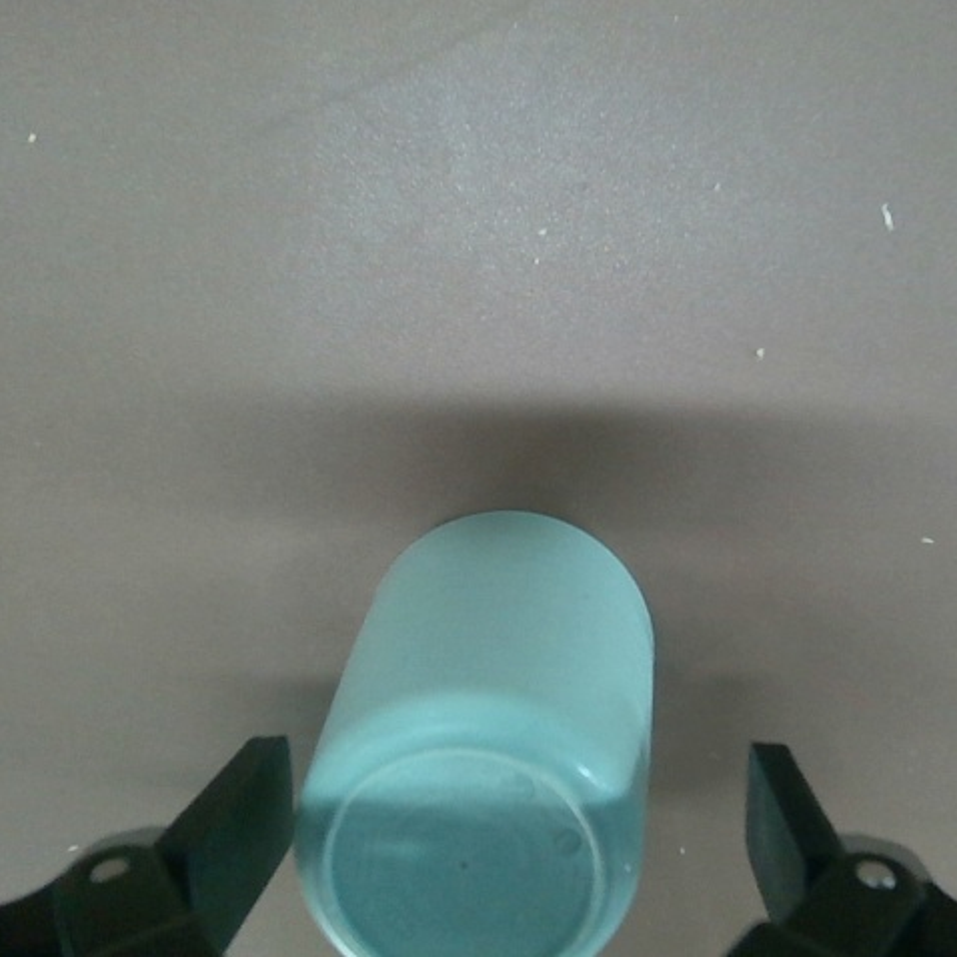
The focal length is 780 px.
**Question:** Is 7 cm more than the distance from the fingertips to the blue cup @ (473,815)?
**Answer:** Yes.

